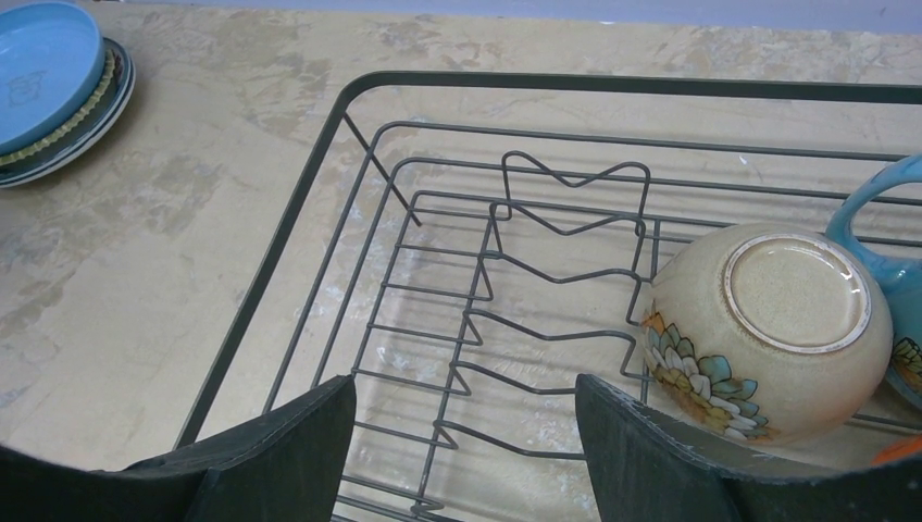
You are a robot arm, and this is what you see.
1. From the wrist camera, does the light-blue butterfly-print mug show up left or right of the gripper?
right
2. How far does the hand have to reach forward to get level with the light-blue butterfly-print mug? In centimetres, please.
8.3
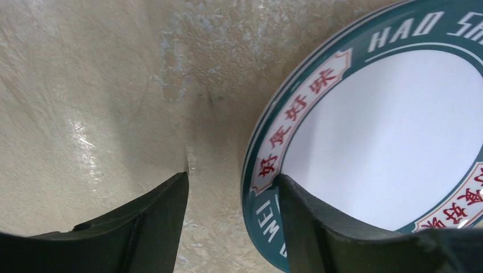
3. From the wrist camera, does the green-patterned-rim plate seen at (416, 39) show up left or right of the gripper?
right
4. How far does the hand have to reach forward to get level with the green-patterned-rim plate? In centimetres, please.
4.0
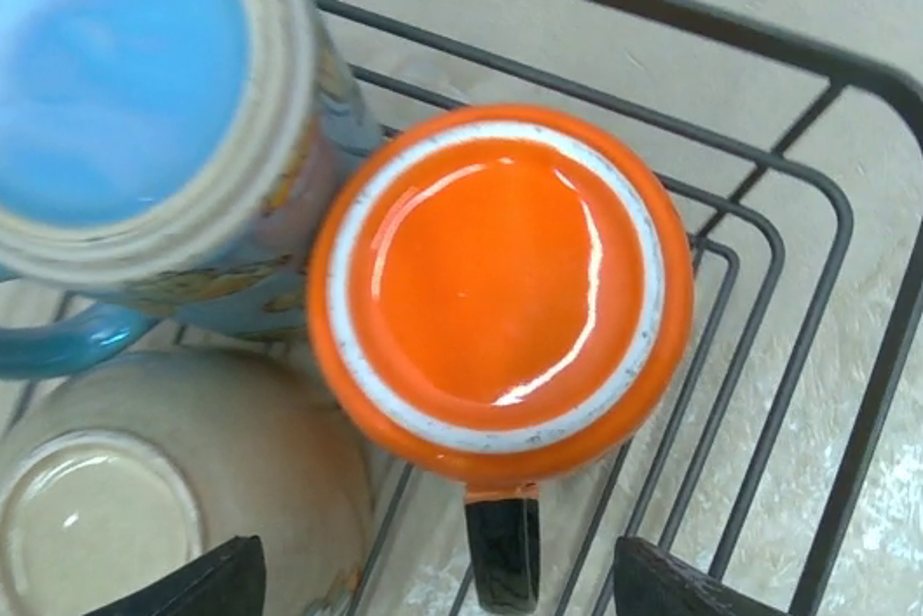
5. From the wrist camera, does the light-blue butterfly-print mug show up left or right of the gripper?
left
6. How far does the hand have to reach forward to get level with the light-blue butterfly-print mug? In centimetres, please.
5.0
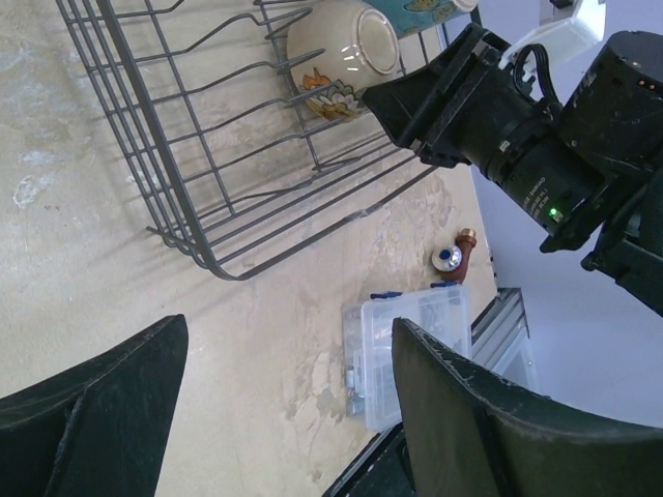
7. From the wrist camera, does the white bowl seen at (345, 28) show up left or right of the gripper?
right
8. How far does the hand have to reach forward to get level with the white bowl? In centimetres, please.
30.6
